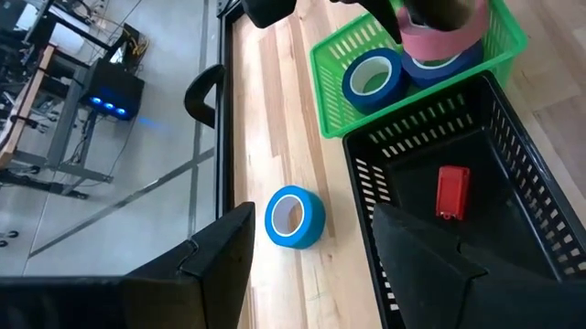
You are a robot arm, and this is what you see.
[request] In this image, would the roll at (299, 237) be right or left of the black bin at (459, 128)?
1. right
2. left
[reply] 2
[request] Which way, up or down in the image, would the roll have to slide to end up at the black bin at (459, 128)?
1. up
2. down
[reply] 1
